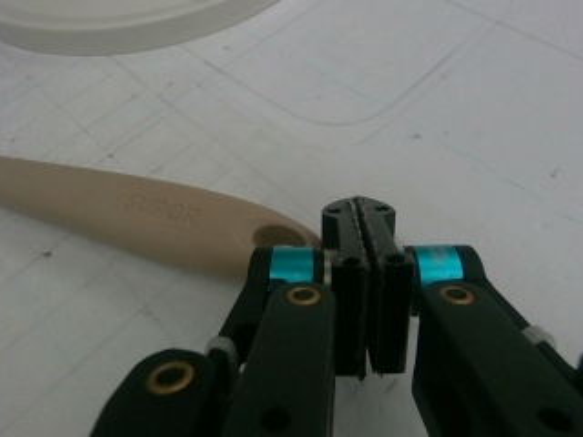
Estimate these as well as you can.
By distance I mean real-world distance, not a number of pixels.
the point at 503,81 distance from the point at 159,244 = 14.0 cm.
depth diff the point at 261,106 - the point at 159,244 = 3.8 cm.
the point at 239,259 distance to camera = 9.6 cm.
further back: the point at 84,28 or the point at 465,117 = The point at 84,28.
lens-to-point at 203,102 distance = 15.9 cm.
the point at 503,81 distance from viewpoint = 15.0 cm.
